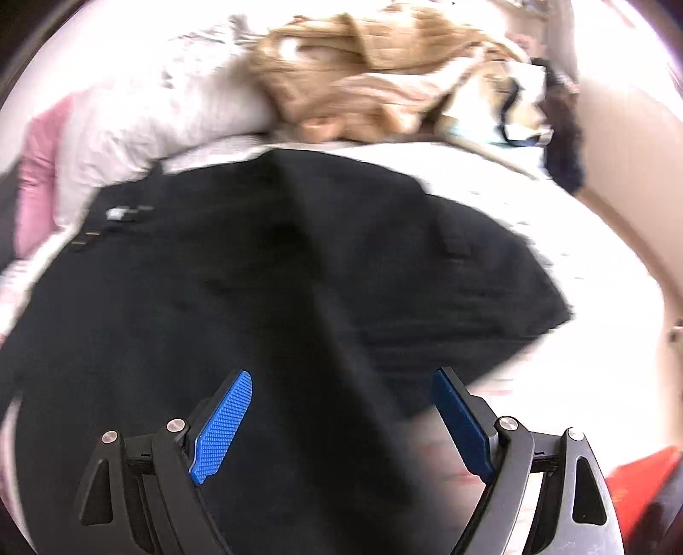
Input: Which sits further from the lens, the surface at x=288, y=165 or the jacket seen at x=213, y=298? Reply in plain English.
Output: the surface at x=288, y=165
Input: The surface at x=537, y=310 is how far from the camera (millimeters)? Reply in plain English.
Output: 192 millimetres or so.
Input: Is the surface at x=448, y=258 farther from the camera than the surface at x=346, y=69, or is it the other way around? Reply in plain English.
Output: Looks like the surface at x=346, y=69.
